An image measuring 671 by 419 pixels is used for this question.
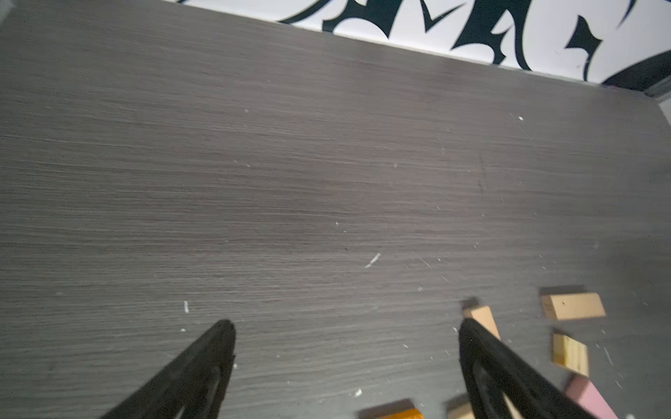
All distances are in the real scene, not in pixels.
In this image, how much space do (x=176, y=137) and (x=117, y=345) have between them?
0.201 metres

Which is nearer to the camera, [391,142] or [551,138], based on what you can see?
[391,142]

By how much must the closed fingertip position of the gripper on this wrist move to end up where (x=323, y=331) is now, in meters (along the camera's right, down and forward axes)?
(-0.017, 0.070, 0.139)

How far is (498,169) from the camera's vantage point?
0.361 meters

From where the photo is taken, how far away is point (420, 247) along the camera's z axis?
0.939 ft

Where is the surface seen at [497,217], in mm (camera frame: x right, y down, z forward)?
(216, 21, 326)

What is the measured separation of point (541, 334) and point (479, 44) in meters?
0.466

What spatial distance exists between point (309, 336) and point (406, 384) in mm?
107

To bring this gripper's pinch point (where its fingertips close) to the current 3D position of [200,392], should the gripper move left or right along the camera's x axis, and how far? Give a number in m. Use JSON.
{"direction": "left", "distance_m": 0.047}

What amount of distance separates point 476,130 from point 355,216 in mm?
259

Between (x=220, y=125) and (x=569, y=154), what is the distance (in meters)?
0.565

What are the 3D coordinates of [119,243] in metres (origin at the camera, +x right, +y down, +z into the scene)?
(-0.215, 0.038, 0.226)

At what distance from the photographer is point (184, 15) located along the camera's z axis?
0.348 m

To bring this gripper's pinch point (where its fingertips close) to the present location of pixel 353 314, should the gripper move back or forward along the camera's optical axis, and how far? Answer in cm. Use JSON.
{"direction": "forward", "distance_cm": 15.0}

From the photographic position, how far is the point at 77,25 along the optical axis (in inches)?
11.95

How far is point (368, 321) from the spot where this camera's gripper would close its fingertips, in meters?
0.167

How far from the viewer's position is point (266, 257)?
0.247 m

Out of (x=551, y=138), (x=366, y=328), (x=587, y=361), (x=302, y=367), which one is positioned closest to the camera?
(x=302, y=367)

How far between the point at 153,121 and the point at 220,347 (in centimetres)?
29.4

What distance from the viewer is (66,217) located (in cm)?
22.5

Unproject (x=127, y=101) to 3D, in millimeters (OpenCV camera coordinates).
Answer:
(-257, -112, 280)

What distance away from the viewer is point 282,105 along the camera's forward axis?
12.67 inches

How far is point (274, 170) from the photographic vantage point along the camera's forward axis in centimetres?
28.5

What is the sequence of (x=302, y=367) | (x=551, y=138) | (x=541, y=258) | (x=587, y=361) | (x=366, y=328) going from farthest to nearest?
(x=551, y=138), (x=541, y=258), (x=587, y=361), (x=366, y=328), (x=302, y=367)

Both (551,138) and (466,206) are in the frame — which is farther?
(551,138)

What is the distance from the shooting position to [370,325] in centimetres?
24.3

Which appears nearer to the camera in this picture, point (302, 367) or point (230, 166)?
point (302, 367)
